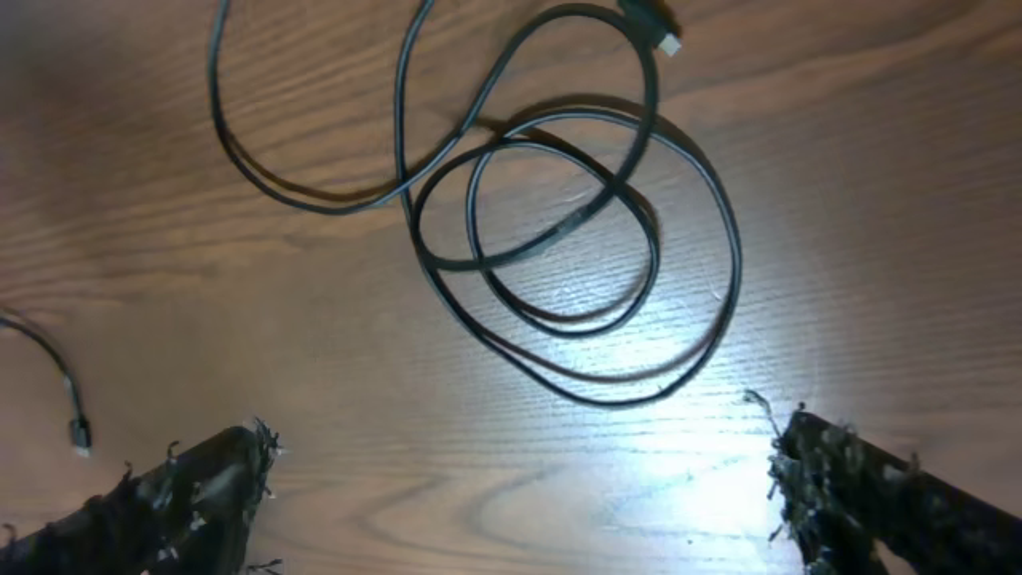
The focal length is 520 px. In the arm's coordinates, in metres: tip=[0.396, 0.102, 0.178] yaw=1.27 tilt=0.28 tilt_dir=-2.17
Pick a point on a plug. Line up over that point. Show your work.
Plug: at (665, 29)
Going straight down, the gripper lands at: (607, 233)
Error right in the picture ≈ 0.019 m
Error up in the picture ≈ 0.093 m
Picture right, in the arm's axes = (cos(yaw), sin(yaw)) = (cos(1.27), sin(1.27)) = (0.296, 0.955)
Picture up, in the arm's axes = (-sin(yaw), cos(yaw)) = (-0.955, 0.296)
Move = error right × picture right + error up × picture up = 0.019 × (0.296, 0.955) + 0.093 × (-0.955, 0.296) = (-0.083, 0.046) m
Target = tip + move = (0.396, 0.102) + (-0.083, 0.046) = (0.313, 0.148) m
Length of the move = √((-0.083)² + 0.046²) = 0.095 m
Lined up before moving (within 0.02 m)? 0.095 ≥ 0.02, so no
